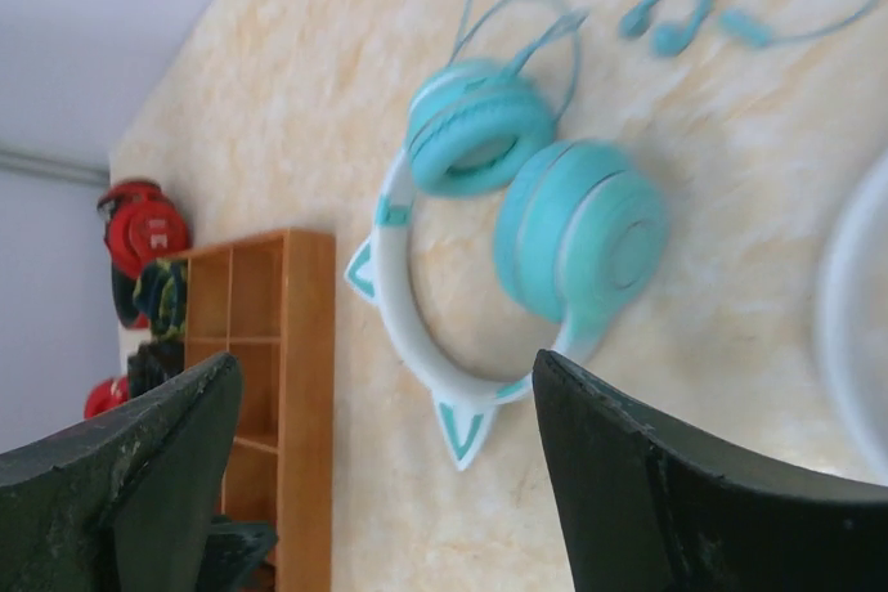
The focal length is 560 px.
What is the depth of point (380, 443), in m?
0.414
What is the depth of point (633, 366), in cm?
28.7
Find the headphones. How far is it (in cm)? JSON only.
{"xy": [581, 222], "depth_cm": 23.6}
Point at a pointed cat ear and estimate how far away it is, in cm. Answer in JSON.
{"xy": [358, 270], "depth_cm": 41.6}
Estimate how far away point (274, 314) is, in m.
0.518
